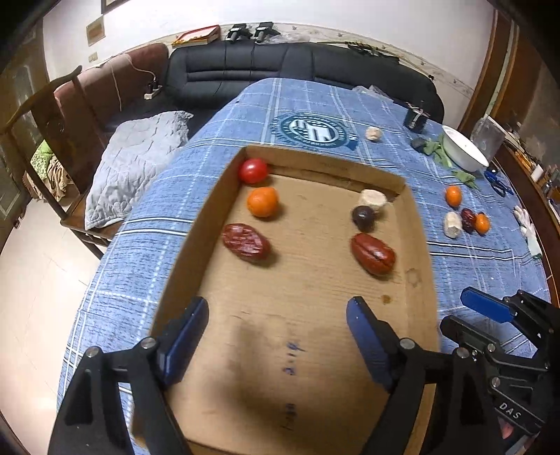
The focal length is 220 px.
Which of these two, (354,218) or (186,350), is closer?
(186,350)

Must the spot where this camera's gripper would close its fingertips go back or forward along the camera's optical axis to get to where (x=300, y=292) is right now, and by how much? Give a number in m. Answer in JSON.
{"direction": "forward", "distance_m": 0.040}

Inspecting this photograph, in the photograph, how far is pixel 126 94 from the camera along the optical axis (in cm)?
85.0

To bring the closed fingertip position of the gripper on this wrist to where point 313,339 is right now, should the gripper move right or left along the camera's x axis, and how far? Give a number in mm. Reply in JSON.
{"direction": "right", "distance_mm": 28}

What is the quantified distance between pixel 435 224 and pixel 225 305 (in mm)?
276

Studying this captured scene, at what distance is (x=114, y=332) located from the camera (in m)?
0.130

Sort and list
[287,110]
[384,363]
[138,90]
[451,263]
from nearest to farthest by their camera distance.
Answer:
[384,363]
[451,263]
[287,110]
[138,90]

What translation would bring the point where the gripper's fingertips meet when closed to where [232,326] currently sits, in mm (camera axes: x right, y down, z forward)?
(-33, 30, 21)

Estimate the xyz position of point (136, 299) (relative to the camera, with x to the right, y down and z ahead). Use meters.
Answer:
(-0.118, 0.050, 0.149)

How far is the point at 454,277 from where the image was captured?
19.0 centimetres

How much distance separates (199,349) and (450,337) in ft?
0.602

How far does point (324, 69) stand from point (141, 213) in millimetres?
1228

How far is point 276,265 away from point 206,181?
0.130m

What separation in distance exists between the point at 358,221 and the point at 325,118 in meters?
0.264

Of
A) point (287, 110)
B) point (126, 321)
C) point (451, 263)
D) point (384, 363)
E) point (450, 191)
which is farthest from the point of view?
point (287, 110)

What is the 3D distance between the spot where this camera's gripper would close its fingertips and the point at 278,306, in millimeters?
36

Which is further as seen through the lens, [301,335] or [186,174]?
[186,174]

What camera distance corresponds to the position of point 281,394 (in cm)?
12.5

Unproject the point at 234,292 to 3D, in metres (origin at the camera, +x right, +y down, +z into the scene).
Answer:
(-0.034, 0.041, 0.168)

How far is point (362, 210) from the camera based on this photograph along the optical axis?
7.97 inches

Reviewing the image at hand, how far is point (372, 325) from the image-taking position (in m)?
0.085

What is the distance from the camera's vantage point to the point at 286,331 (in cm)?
15.2

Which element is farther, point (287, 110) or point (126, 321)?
point (287, 110)

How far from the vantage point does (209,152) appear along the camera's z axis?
0.262 metres

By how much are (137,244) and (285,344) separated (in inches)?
6.40

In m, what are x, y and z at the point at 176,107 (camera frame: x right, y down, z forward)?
(-0.636, -0.855, 1.074)

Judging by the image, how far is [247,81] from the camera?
98.7 cm
